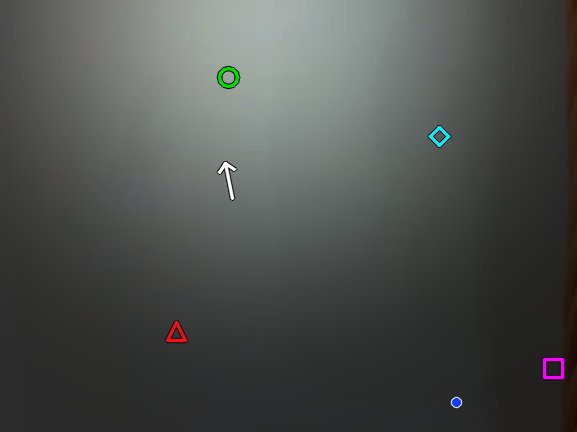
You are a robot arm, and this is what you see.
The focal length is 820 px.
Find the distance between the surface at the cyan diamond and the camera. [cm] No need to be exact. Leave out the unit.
32
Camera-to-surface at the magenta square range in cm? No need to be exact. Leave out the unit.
32
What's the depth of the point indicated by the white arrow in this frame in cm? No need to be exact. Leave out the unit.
29
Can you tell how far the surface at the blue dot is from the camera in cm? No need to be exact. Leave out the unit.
30
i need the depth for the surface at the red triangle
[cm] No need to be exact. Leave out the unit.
28
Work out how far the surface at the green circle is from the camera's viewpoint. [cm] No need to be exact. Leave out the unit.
30
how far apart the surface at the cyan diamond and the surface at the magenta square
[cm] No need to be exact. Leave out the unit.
10
